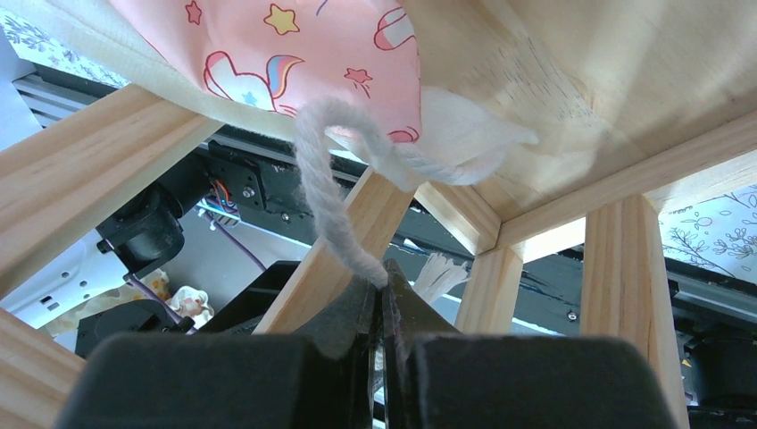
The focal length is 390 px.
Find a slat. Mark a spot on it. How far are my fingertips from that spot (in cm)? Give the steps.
Where the fingertips would meet: at (380, 266), depth ≈ 14.9 cm
Slat: at (148, 127), depth ≈ 14.2 cm
Forward = object depth - fingertip depth = 14.2 - 14.9 = -0.7 cm
Right of the fingertips ≈ -8.6 cm
Down from the fingertips ≈ -5.2 cm
Straight-line distance = √(forward² + right² + down²) = √((-0.7)² + (-8.6)² + (-5.2)²) = 10.1 cm
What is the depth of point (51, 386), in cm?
10.3
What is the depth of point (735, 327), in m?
0.34
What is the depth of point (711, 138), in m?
0.16
